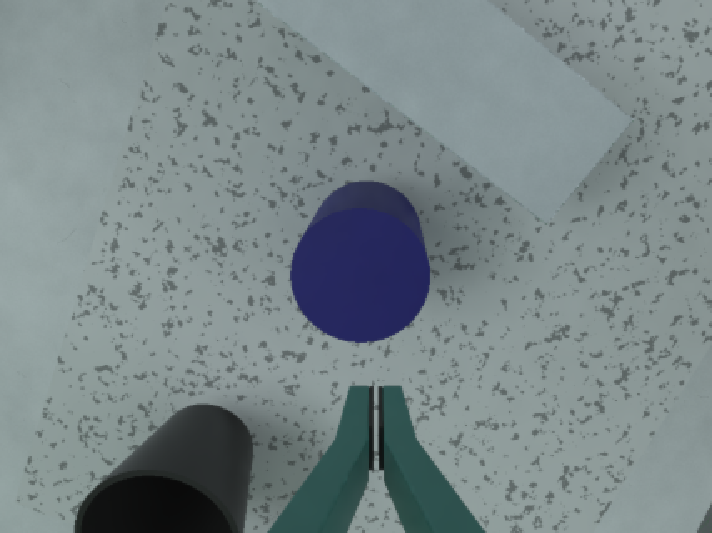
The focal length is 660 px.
### Please determine whether the cup located at column 169, row 520 is closer to the camera than the cylinder located at column 362, row 264. True or false?
false

### The block located at column 442, row 54 closer than the spot at pixel column 501, row 438? True or false?
true

### Find the distance between the spot at pixel column 109, row 280 and the cup located at column 169, row 520.
About 13.1cm, straight-line.

### Tell me how far into the scene the spot at pixel column 654, row 487 sits, measured from the camera.
36.8cm or so.

### So how far away from us is the spot at pixel column 701, row 322 in this picture?
34.2cm.

